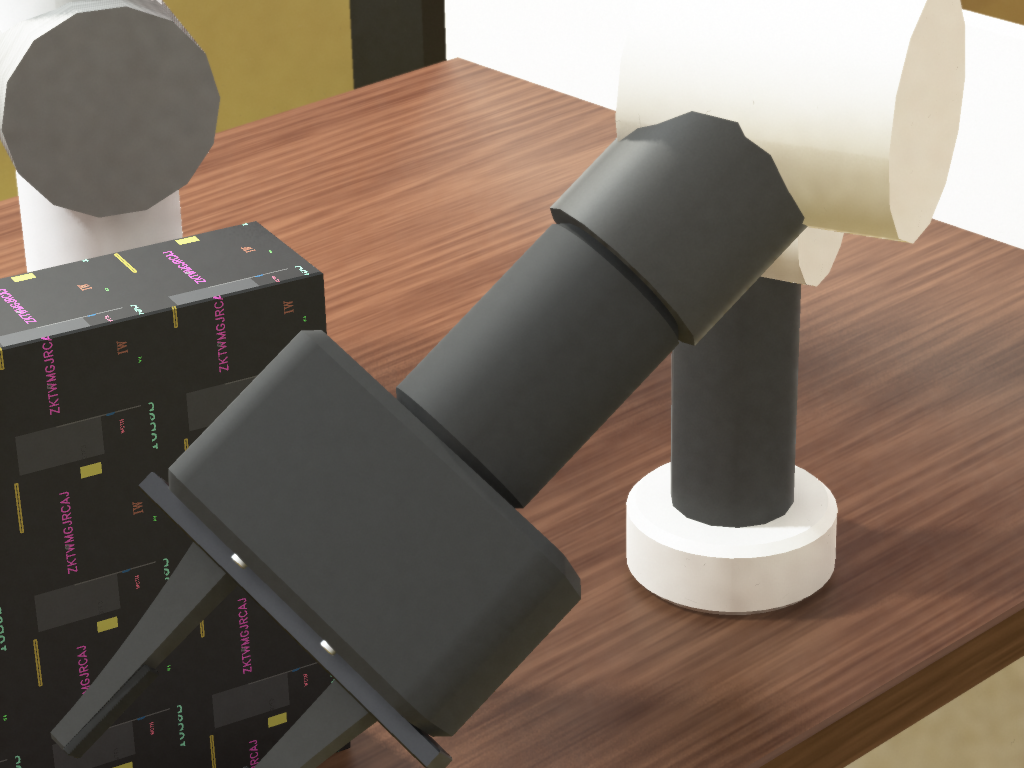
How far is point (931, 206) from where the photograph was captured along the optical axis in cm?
70.5

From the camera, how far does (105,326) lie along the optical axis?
0.89m

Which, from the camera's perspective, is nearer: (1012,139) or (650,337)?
(650,337)

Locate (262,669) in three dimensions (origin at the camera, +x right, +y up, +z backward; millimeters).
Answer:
(-97, -111, -977)

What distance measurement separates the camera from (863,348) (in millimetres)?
1340

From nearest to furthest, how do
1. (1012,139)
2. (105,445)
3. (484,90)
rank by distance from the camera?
(105,445), (1012,139), (484,90)

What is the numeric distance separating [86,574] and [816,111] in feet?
1.24

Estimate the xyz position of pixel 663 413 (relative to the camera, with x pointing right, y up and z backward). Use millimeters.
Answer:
(77, -15, -1276)

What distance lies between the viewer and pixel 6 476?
88.8 cm

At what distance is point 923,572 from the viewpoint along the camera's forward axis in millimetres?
1130

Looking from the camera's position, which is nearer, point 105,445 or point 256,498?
point 256,498

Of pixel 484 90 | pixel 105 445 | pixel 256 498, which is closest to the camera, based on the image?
pixel 256 498

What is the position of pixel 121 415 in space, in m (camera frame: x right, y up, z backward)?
(-0.140, -0.011, -0.902)

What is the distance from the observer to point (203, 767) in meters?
0.98

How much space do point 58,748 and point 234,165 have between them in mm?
711

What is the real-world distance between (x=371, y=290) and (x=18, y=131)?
1.043ft

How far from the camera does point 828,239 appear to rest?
41.54 inches

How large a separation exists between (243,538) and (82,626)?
11.11 inches

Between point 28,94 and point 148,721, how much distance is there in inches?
12.83

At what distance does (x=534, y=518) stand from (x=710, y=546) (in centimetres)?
12.1

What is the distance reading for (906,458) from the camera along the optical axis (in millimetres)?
1228

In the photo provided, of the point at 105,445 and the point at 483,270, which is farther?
the point at 483,270

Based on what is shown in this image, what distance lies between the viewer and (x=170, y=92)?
3.811 ft
